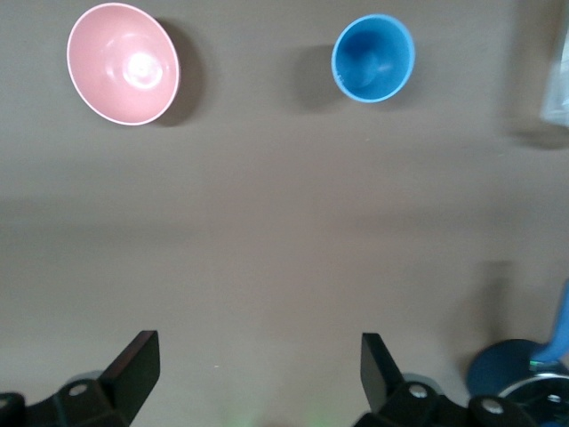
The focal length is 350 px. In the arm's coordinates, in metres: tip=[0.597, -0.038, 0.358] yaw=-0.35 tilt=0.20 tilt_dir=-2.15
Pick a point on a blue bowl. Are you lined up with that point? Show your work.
Blue bowl: at (374, 49)
Going straight down, the gripper lands at: (288, 180)
Gap right in the picture ≈ 0.109 m
Gap up in the picture ≈ 0.171 m
Picture right, in the arm's axes = (cos(yaw), sin(yaw)) = (cos(-0.35), sin(-0.35)) = (0.939, -0.343)
Picture up, in the arm's axes = (-sin(yaw), cos(yaw)) = (0.343, 0.939)
Move = gap right × picture right + gap up × picture up = 0.109 × (0.939, -0.343) + 0.171 × (0.343, 0.939) = (0.161, 0.123) m
New position = tip + move = (0.597, -0.038) + (0.161, 0.123) = (0.758, 0.085) m
Distance to move = √(0.161² + 0.123²) = 0.203 m
Lined up (within 0.02 m)? 0.203 ≥ 0.02, so no
